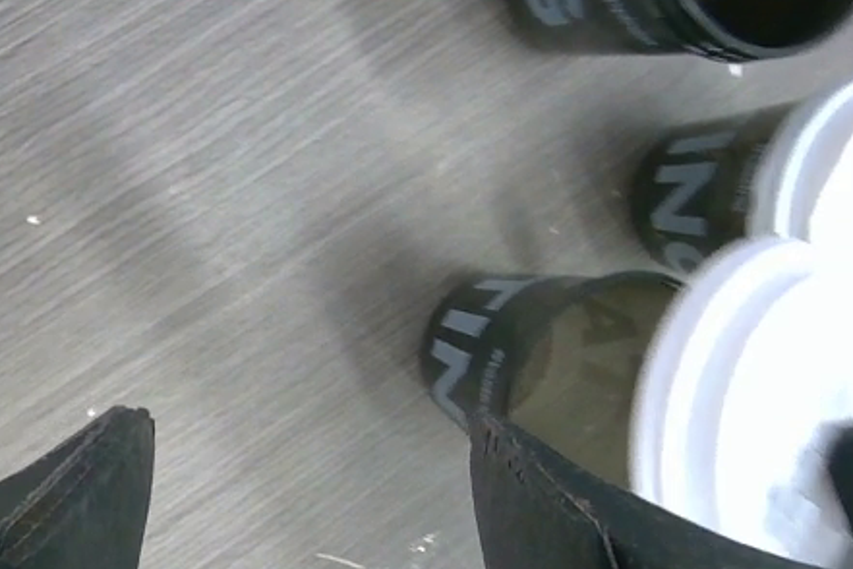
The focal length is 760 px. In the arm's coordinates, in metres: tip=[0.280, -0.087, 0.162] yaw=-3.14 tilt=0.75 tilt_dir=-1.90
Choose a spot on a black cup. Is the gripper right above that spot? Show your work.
Black cup: pixel (693, 182)
Going straight down, the gripper lands at: (200, 314)
Offset right in the image ~ 0.180 m
Offset up in the image ~ 0.050 m
Image right, in the arm's axes = (cos(yaw), sin(yaw)) = (cos(-3.14), sin(-3.14)) = (-1.000, -0.002)
Image up, in the arm's axes = (-sin(yaw), cos(yaw)) = (0.002, -1.000)
Move = offset right * image right + offset up * image up = 0.180 * (-1.000, -0.002) + 0.050 * (0.002, -1.000) = (-0.180, -0.050) m
Goal = tip + move = (0.280, -0.087) + (-0.180, -0.050) = (0.100, -0.137) m
Length of the move = sqrt((-0.180)**2 + (-0.050)**2) = 0.187 m
Lined up (within 0.02 m)? 0.187 >= 0.02, so no
